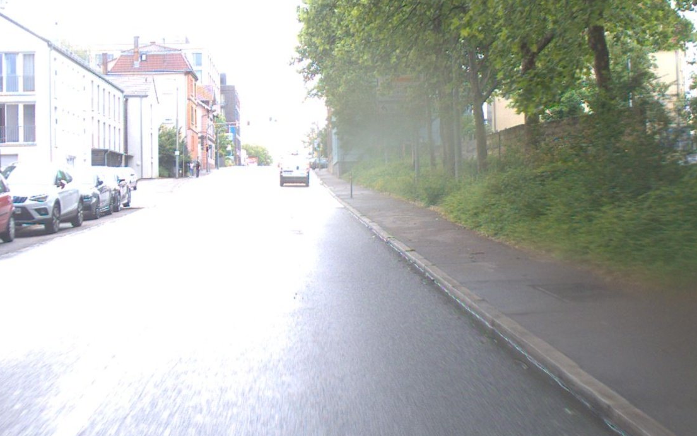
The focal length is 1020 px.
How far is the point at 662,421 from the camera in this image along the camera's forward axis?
601cm

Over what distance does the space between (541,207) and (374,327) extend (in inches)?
356

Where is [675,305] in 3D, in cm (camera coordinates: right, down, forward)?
(322, 82, 1019)

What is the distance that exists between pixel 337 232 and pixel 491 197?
3.60m

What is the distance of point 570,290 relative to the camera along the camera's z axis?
11.6 m

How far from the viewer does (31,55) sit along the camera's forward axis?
57.2 metres

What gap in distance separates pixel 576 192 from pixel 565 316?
7.46 metres

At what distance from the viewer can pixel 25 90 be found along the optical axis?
187 feet

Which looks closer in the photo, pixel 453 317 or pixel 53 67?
pixel 453 317

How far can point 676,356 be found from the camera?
25.5 feet

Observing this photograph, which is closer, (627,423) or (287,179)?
(627,423)

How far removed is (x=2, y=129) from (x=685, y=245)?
2016 inches

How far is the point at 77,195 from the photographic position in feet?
81.8

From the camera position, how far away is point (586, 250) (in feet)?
48.6

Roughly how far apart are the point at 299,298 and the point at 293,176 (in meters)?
57.9

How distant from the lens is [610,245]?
13994 mm

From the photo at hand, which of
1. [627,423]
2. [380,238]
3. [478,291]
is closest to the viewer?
[627,423]

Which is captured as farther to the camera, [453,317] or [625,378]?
[453,317]

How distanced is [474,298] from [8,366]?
5459 mm

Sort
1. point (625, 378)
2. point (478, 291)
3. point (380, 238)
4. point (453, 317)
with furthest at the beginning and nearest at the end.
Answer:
point (380, 238), point (478, 291), point (453, 317), point (625, 378)

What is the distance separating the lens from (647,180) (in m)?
15.3

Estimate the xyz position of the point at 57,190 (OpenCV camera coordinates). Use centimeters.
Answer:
(-674, -61, 2335)

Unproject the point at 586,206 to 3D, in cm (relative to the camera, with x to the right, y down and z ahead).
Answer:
(368, -17, 1591)
